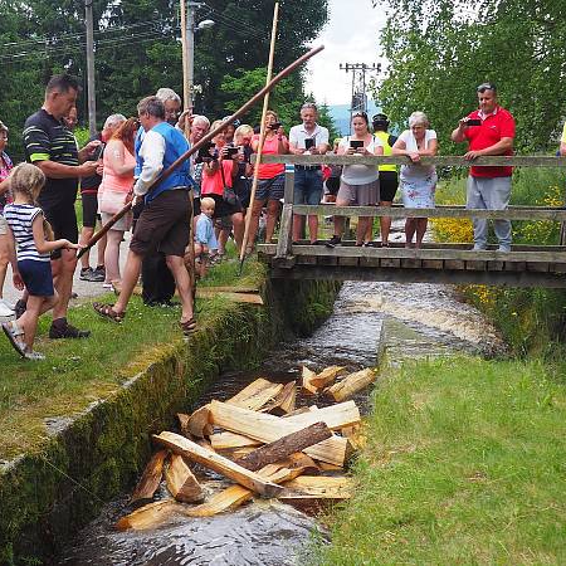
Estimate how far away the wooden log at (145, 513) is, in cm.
524.2
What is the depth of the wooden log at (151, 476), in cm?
578.9
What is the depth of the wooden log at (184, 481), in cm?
554.7
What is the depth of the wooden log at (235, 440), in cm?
654.7
